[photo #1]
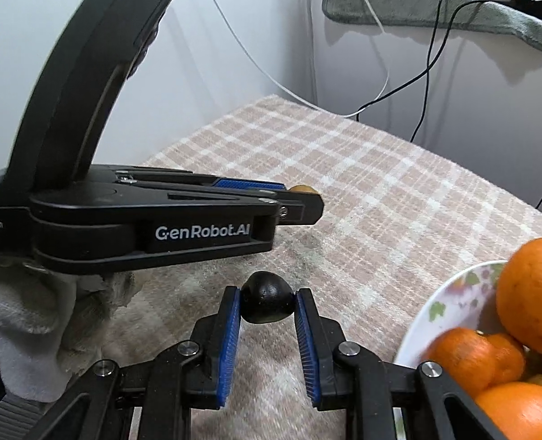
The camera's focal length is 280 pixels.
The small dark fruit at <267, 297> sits 11.4 cm from the camera.
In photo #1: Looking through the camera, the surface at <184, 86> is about 33.2 cm away.
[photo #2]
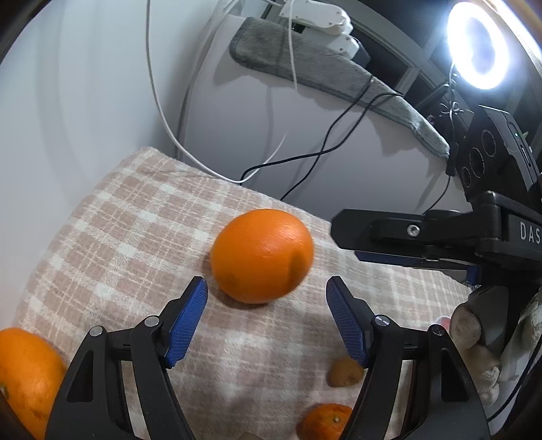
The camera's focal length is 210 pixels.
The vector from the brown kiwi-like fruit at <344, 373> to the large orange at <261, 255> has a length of 11.2 cm.
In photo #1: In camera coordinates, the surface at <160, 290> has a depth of 19.5 cm.
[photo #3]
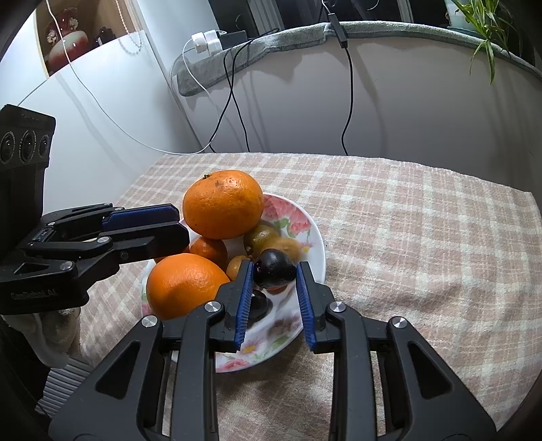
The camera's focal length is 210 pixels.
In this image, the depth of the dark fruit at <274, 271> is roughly 11.3 cm.
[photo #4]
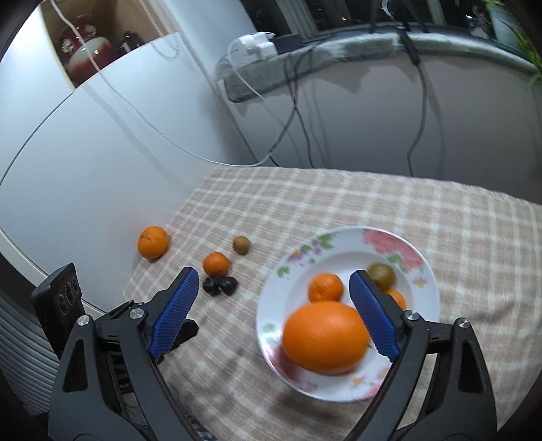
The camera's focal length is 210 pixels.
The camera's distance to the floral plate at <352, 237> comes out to 21.9 cm.
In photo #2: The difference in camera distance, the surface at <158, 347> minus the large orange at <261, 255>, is -5.9 cm.
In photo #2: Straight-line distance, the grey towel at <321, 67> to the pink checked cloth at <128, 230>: 31.6 cm.
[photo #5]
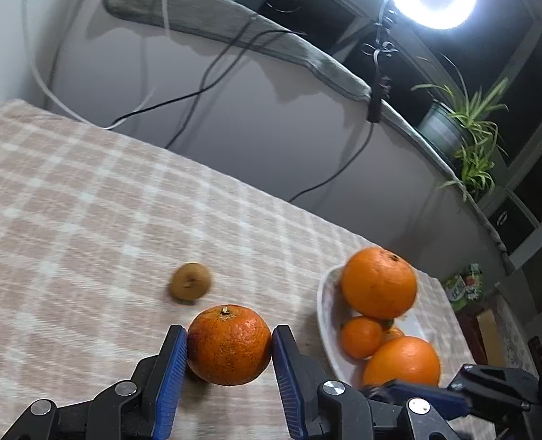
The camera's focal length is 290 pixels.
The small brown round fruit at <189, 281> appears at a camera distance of 17.7 cm.
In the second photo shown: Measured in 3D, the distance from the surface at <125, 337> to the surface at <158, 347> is 1.9 cm.
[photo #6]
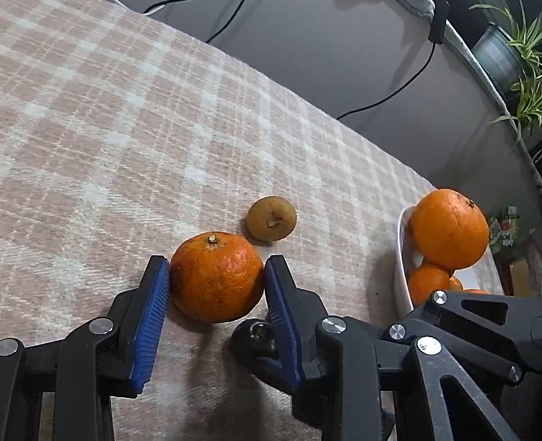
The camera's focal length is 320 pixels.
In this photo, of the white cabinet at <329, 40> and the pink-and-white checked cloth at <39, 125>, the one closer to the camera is the pink-and-white checked cloth.
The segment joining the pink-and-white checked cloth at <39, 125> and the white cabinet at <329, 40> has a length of 41.1 cm.
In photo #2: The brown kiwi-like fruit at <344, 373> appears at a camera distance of 12.0 cm.
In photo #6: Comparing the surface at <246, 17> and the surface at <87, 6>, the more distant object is the surface at <246, 17>.
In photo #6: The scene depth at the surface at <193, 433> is 10.7 cm.
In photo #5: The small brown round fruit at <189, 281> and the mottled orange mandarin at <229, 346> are 7.8 cm apart.
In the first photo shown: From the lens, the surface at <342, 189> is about 24.8 cm away.
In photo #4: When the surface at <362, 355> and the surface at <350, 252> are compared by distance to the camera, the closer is the surface at <362, 355>.
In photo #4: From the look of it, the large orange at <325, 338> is 12.8 cm from the camera.
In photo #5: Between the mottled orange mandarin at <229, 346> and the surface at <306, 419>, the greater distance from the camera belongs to the mottled orange mandarin at <229, 346>.
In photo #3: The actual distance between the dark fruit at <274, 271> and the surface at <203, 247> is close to 9.2 cm.
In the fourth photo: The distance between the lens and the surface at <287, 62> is 34.1 cm.
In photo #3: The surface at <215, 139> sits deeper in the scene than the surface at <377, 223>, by 40.2 cm.
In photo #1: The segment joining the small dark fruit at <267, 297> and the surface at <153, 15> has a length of 11.5 cm.
